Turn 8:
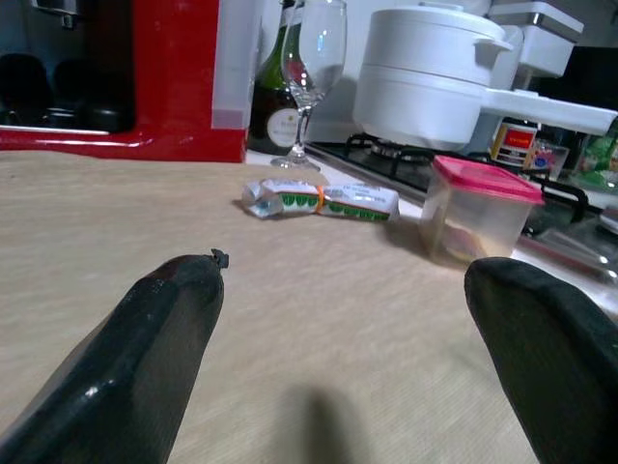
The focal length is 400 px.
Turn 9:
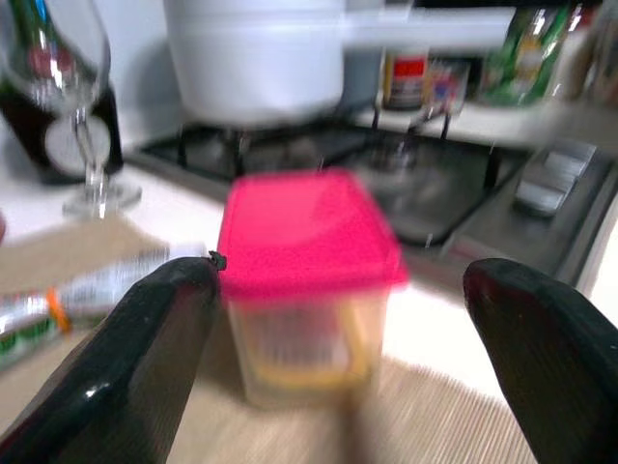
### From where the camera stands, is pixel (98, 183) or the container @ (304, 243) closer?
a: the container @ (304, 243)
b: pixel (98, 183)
a

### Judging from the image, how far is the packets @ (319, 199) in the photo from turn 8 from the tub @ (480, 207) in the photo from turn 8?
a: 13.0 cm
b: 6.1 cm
a

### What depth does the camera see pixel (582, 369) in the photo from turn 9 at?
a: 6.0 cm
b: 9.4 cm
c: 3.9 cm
a

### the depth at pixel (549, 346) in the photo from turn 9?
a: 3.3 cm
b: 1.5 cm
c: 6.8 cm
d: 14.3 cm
c

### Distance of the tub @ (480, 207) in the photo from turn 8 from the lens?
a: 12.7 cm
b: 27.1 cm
b

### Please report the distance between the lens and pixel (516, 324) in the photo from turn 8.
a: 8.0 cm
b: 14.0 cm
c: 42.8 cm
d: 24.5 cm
a

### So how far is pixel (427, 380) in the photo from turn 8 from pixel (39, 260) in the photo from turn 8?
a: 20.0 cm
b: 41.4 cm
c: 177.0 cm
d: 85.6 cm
a

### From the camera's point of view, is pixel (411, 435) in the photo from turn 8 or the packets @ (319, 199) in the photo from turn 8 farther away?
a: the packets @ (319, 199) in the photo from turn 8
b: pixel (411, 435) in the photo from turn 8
a

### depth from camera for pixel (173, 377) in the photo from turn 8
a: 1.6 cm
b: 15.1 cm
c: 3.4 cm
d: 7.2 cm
d

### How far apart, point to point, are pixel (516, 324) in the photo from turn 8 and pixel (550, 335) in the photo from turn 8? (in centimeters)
1.1 cm

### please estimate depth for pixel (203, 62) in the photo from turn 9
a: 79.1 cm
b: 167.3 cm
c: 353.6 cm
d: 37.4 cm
d

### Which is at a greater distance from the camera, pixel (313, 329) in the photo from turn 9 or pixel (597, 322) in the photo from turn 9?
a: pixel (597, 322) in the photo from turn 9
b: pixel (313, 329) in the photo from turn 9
b

